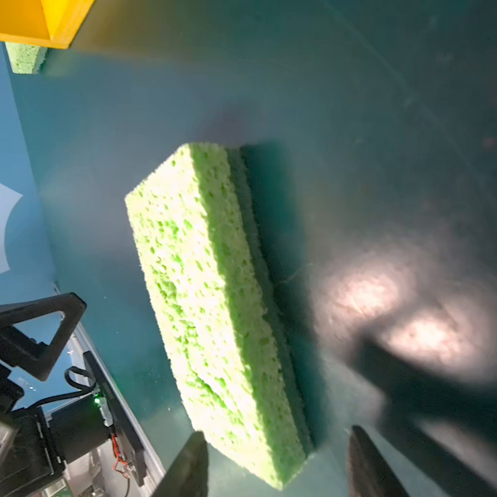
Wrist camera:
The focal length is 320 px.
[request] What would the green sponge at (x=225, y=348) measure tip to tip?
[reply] 0.113 meters
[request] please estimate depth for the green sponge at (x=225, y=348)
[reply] 0.113 meters
